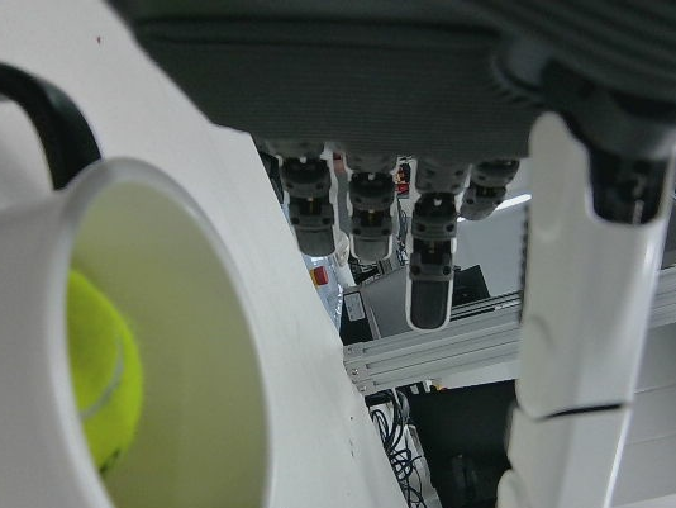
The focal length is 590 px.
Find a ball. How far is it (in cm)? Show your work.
Pixel: (99, 380)
Edge pixels: (97, 288), (117, 457)
Size in pixels = √((117 - 97)² + (457 - 288)²) = 170 px
True size ≈ 4.6 cm
Depth = focal length × true size / size in pixels = 590 × 4.6 / 170 = 16.0 cm
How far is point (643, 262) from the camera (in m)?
0.079
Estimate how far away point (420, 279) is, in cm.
22.5
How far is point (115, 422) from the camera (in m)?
0.155
